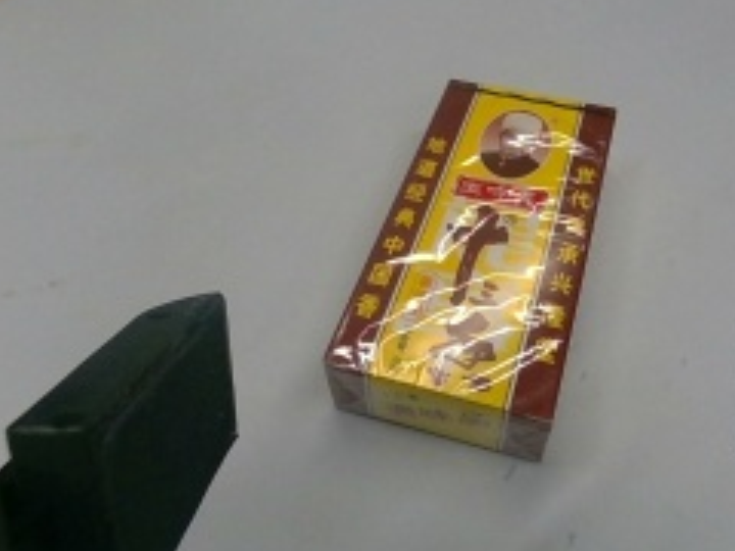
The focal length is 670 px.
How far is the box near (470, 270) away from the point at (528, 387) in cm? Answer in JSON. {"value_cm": 3.8}
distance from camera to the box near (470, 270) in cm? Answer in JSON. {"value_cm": 17.9}
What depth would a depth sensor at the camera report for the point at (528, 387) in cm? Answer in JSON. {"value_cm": 15.6}
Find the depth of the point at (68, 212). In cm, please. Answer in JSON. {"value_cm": 23.7}
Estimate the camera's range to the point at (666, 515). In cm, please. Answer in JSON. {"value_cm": 15.7}
